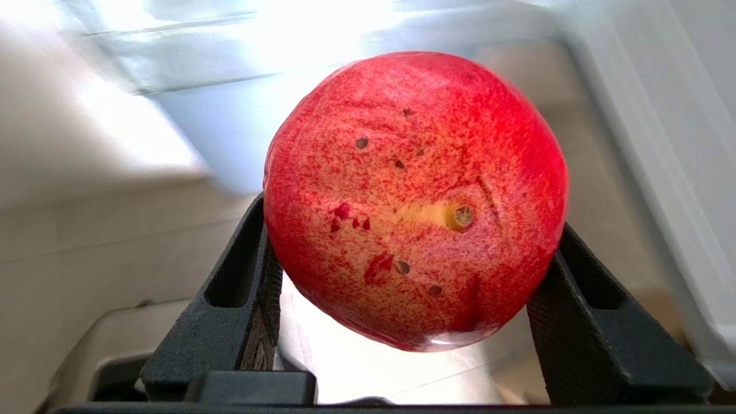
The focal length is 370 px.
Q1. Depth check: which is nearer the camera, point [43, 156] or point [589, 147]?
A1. Point [43, 156].

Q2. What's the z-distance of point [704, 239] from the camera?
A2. Roughly 35 cm.

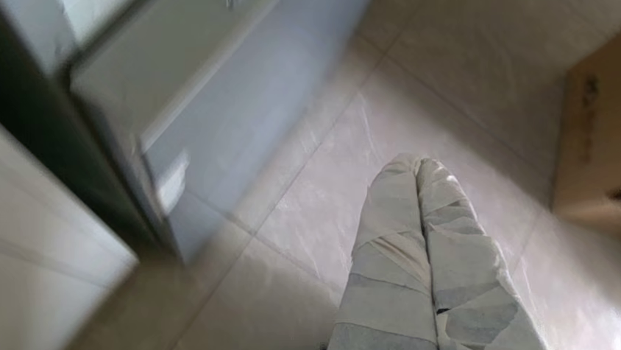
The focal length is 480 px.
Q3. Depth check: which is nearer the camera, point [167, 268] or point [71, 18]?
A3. Point [71, 18].

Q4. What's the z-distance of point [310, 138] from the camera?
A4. Roughly 121 cm.

